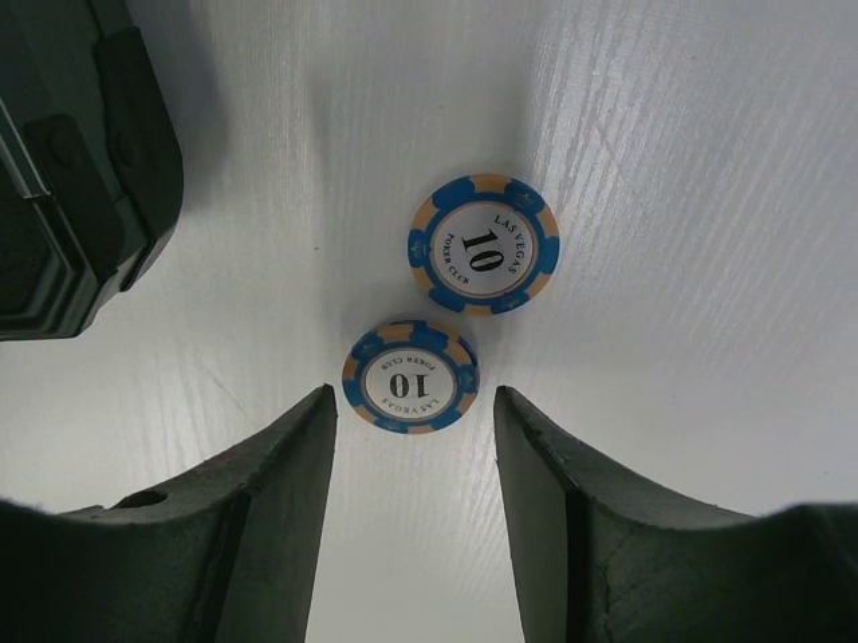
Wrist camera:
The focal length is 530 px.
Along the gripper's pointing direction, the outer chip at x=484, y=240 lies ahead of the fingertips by 0.026m.
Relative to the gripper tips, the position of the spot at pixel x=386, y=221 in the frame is higher.
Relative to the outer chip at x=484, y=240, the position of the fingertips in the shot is lower.
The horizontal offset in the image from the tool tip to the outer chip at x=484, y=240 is 0.018m to the right.
